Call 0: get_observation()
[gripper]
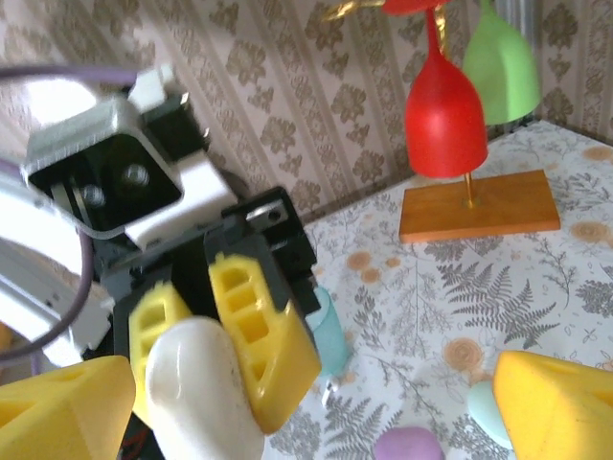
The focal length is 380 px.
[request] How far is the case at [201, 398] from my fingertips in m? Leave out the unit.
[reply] 0.031
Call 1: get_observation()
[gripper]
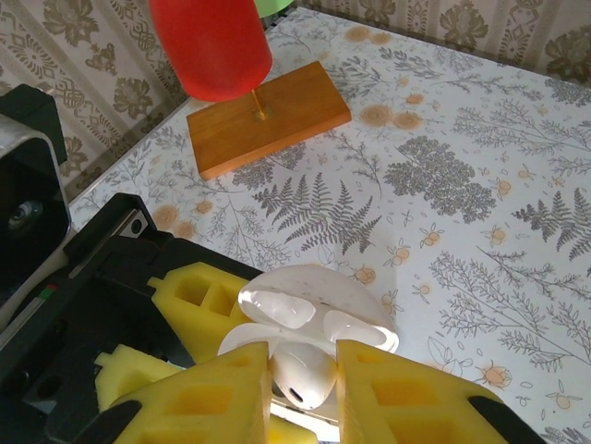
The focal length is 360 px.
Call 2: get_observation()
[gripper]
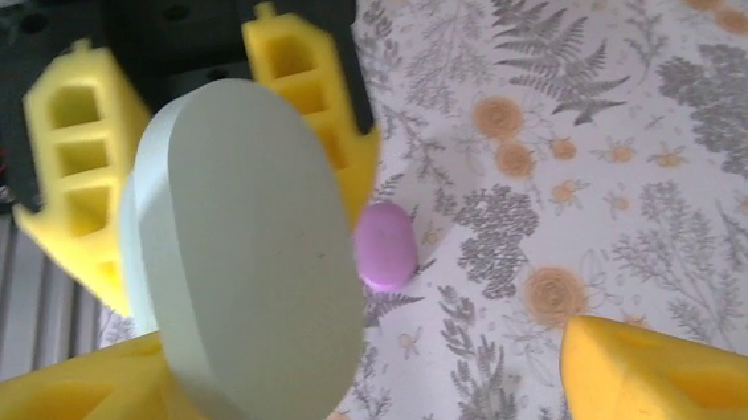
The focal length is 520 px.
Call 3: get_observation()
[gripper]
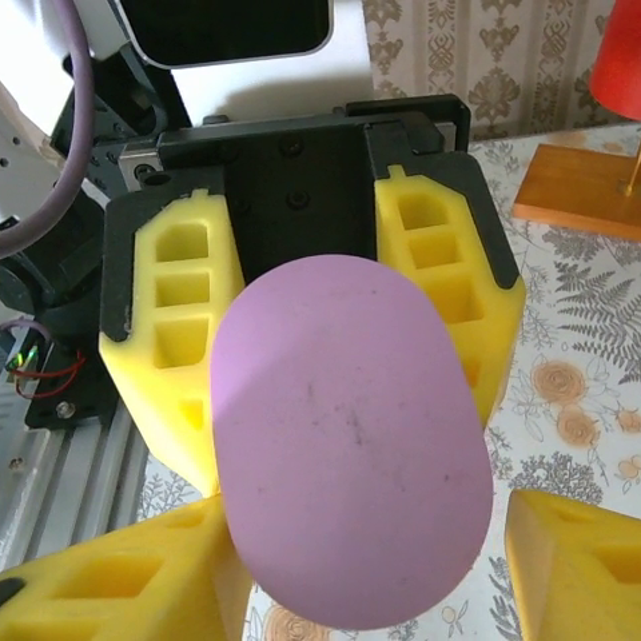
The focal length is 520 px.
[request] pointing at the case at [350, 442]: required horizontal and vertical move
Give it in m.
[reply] 0.005 left and 0.025 up
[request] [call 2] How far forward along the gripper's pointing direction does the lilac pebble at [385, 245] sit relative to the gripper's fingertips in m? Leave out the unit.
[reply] 0.217
